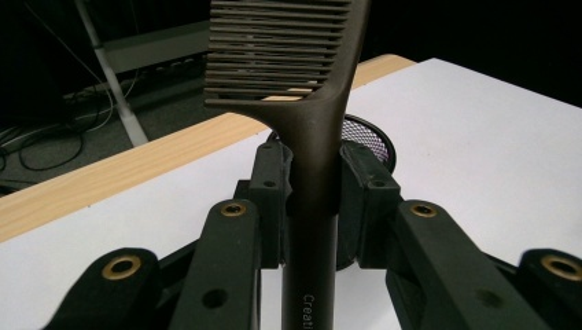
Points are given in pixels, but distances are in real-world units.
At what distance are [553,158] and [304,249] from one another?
15.61 inches

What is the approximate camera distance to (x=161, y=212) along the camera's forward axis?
0.953 ft

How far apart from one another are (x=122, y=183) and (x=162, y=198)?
80 millimetres

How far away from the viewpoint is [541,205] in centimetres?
29.6

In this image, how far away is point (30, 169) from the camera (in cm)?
129.4

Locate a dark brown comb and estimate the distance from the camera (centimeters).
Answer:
(310, 124), 9.9 centimeters

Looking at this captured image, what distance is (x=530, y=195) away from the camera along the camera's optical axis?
306mm

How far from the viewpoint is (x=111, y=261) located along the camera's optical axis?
6.0cm

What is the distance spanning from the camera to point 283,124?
100 millimetres

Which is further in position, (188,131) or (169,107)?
(169,107)

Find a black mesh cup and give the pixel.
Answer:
(368,135)

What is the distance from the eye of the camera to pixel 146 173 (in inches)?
14.11

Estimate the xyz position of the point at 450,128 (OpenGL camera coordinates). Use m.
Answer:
(0.213, 0.049, -0.395)

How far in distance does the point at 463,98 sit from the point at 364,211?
462mm

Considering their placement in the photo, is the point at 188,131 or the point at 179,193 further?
the point at 188,131

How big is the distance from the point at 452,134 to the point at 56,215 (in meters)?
0.471

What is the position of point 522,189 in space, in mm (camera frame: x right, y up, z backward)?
(245, -25, -313)

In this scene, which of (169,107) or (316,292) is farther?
(169,107)

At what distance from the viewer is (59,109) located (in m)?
1.282
